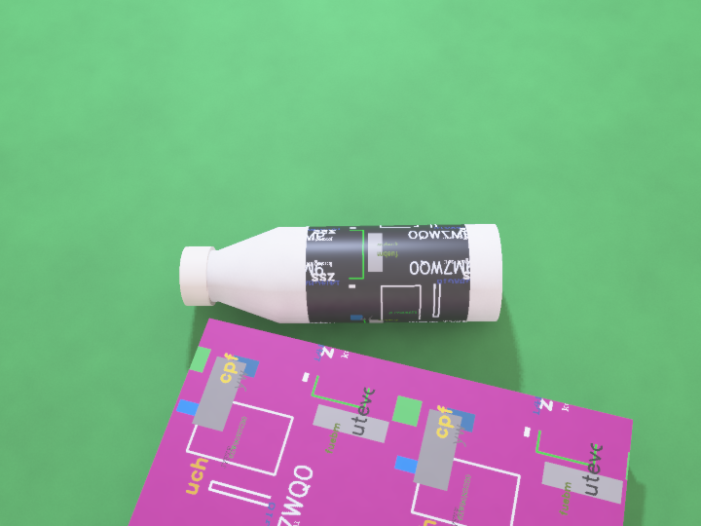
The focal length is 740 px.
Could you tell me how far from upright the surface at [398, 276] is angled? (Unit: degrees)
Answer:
60
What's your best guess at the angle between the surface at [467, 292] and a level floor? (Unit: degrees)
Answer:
50
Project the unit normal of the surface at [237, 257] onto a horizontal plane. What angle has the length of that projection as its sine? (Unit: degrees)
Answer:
21
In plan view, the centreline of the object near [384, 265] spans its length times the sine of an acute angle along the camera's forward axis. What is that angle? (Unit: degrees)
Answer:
0
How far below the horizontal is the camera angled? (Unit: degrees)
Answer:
61
